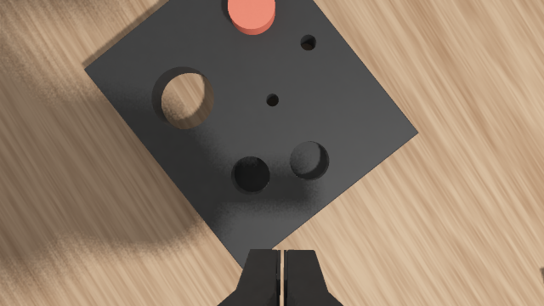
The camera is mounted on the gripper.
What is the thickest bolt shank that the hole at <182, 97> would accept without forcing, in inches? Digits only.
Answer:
1.1
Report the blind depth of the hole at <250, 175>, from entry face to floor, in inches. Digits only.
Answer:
0.5
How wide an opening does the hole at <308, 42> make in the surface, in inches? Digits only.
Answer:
0.3
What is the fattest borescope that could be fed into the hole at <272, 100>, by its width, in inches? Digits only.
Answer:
0.2
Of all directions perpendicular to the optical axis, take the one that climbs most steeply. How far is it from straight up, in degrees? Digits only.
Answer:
89
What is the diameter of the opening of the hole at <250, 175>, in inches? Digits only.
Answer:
0.7
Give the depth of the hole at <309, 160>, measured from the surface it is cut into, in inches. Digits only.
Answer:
0.3
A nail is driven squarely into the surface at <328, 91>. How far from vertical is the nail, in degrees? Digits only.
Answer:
0
